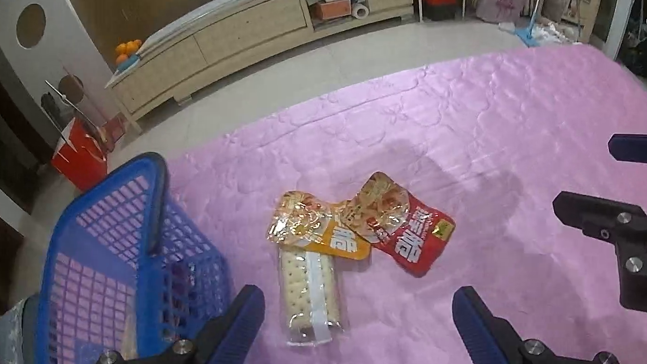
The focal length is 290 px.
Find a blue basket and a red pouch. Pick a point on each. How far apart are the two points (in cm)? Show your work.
Blue basket: pixel (125, 248), depth ≈ 22.0 cm
Red pouch: pixel (384, 212), depth ≈ 25.3 cm
Difference in the image plane ≈ 26.4 cm
Depth difference = 25.3 − 22.0 = 3.3 cm
Total distance = √(difference in the image plane² + depth difference²) = √(26.4² + 3.3²) = 26.6 cm
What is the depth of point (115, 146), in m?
1.269
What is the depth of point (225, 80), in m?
1.300
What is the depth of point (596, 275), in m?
0.188
